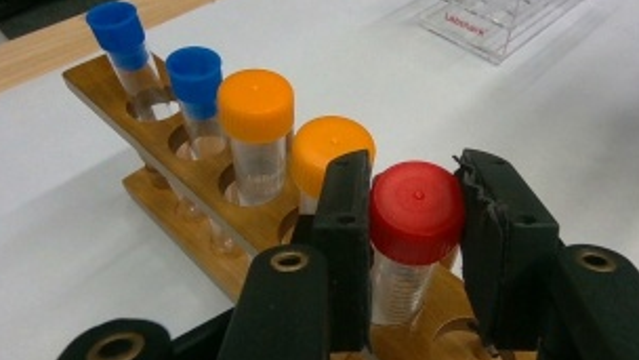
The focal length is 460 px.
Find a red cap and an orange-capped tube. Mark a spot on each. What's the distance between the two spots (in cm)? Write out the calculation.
Red cap: pixel (417, 209), depth ~ 8.7 cm
Orange-capped tube: pixel (331, 137), depth ~ 11.5 cm
Offset across the image ~ 2.5 cm
Depth offset = 11.5 - 8.7 = 2.8 cm
Distance = sqrt(offset across the image**2 + depth offset**2) = sqrt(2.5**2 + 2.8**2) = 3.8 cm
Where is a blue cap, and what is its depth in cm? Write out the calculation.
Position in the image: (194, 64)
Edges: (194, 47), (194, 116)
Size in pixels = 116 - 47 = 69 px
Actual size ~ 2.2 cm
Depth = focal length * actual size / size in pixels = 460 * 2.2 / 69 = 14.7 cm
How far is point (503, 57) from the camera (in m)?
0.352
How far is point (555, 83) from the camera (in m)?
0.342
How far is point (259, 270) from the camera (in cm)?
6.6
